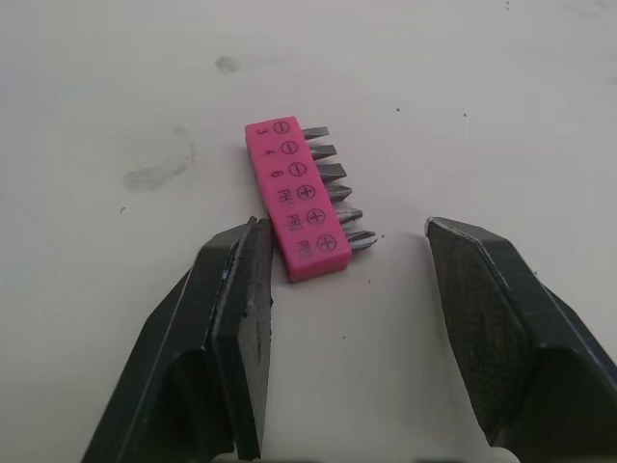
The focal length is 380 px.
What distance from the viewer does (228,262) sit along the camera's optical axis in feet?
0.228

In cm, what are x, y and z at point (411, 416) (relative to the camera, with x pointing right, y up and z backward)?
(2.3, -4.1, -8.3)

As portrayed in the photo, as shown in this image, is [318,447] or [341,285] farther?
[341,285]

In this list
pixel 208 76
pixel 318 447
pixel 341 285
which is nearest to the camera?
pixel 318 447

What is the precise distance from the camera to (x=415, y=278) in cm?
10.2

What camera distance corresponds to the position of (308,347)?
92 mm

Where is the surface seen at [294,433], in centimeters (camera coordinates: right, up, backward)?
(-0.3, -4.3, -8.1)

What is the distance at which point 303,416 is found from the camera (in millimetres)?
83

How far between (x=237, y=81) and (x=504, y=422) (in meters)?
0.126

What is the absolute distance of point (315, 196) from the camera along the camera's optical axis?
101mm

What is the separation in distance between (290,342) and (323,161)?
0.182 feet

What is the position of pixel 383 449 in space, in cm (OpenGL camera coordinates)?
(1.6, -4.6, -7.9)

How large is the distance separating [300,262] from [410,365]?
0.036 meters

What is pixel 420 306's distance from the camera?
9.9cm

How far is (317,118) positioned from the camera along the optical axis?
0.413ft

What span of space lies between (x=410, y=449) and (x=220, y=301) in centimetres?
5.2

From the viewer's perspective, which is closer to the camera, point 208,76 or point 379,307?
point 379,307

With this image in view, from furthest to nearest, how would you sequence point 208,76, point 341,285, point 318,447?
1. point 208,76
2. point 341,285
3. point 318,447

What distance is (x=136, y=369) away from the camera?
0.055 meters

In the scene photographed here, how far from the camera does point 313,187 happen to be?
0.102 m

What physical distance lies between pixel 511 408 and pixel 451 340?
0.027 metres

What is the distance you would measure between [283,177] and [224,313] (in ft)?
0.170
